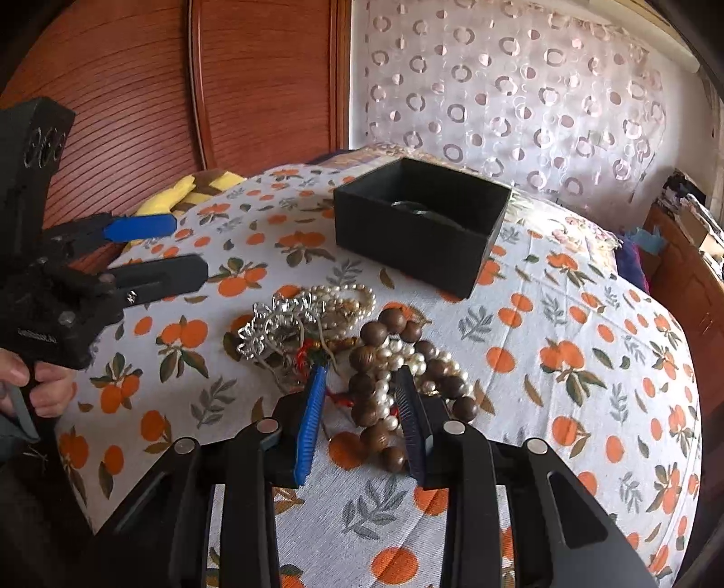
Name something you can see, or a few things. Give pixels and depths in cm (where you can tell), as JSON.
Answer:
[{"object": "black open box", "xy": [421, 226], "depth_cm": 18.5}, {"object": "brown wooden bead bracelet", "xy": [378, 398]}, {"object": "wooden wardrobe", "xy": [181, 91]}]

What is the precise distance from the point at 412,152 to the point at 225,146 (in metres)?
0.919

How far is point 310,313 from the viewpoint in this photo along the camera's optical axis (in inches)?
7.00

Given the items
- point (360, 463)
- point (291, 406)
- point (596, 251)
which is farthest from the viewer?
point (596, 251)

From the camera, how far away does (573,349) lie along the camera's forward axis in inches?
6.60

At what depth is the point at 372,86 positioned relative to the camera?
168.6 cm

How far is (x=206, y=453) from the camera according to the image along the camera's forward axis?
63mm

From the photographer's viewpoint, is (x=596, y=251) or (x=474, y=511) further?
(x=596, y=251)

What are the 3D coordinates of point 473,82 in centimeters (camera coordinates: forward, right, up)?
(132.3, 76.6, 151.7)

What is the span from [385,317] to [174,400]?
14.2 centimetres

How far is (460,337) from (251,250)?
7.80 inches

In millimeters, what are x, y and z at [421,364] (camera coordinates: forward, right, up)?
(140, 32, -31)

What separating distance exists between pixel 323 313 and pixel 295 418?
0.107 m

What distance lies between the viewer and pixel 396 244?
0.208 m

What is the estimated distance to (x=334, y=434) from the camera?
0.442 ft

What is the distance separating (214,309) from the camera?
0.194 metres

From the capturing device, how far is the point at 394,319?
0.146 metres

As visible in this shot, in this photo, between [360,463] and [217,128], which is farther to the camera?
[217,128]
